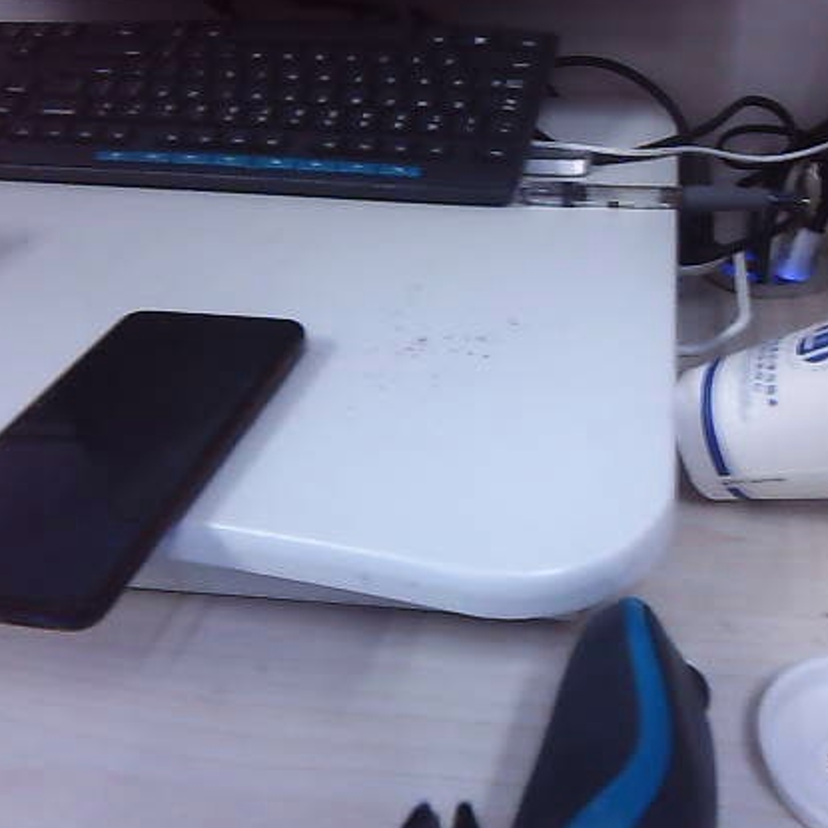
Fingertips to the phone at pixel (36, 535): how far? ~203 mm
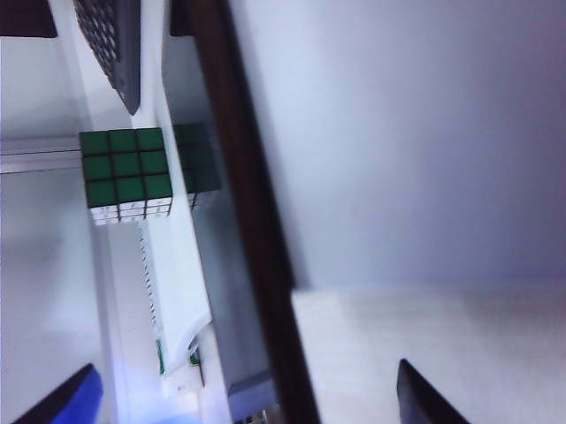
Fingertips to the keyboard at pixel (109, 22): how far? ~379 mm
